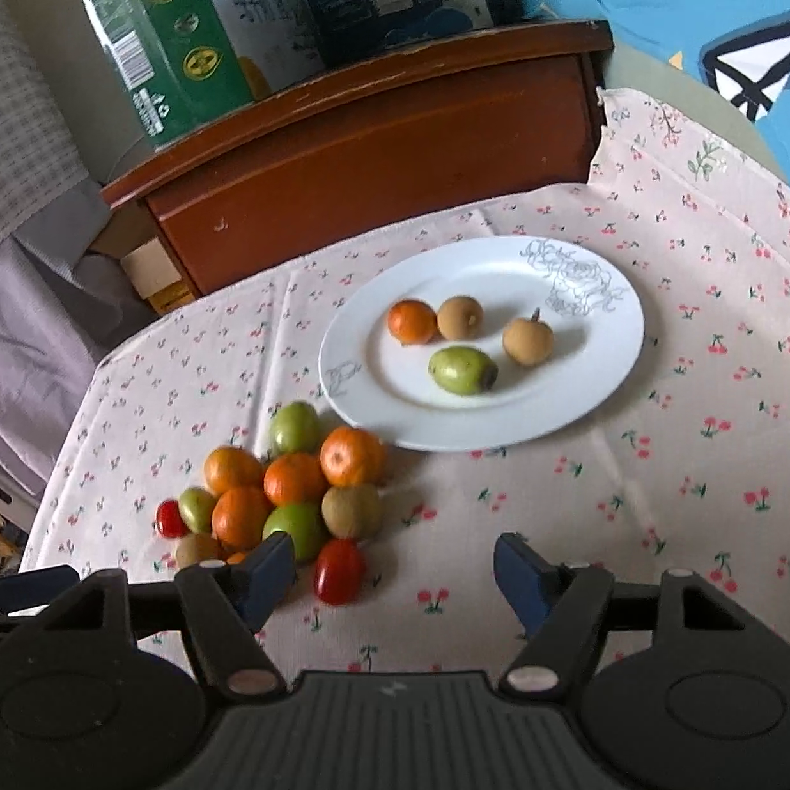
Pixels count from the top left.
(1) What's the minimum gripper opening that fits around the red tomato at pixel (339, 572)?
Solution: 2.2 centimetres
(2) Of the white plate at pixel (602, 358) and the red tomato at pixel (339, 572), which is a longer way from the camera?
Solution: the white plate
